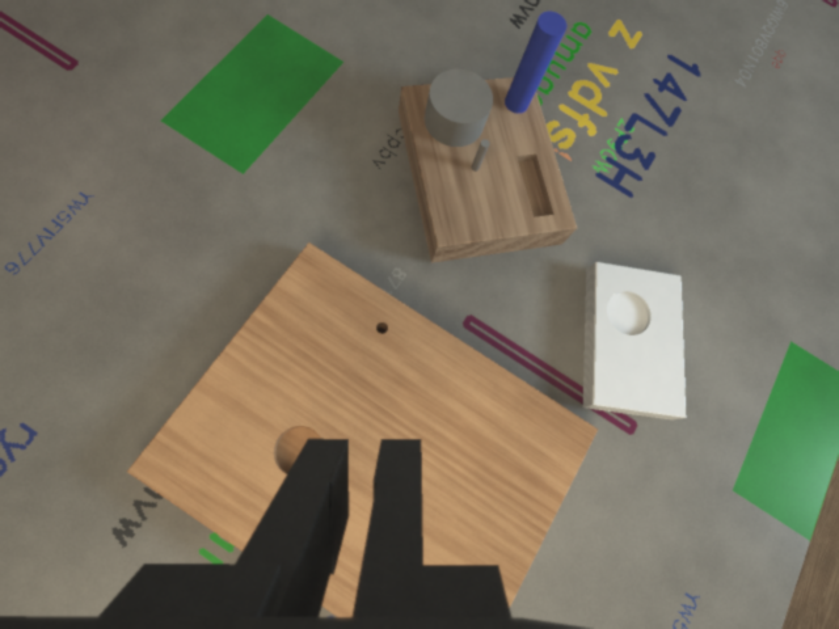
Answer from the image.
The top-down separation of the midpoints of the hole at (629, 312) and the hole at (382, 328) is 5 in.
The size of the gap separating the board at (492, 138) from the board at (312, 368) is 1 in.
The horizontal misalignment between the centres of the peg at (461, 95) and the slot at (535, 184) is 2 in.
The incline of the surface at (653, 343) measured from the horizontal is 0°.
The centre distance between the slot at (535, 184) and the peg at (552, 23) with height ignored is 2 in.
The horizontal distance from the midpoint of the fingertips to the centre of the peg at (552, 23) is 8 in.
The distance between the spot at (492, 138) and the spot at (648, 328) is 5 in.
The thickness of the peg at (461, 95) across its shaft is 1 in.
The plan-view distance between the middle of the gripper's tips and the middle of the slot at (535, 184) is 6 in.
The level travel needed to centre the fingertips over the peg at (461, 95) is 7 in.
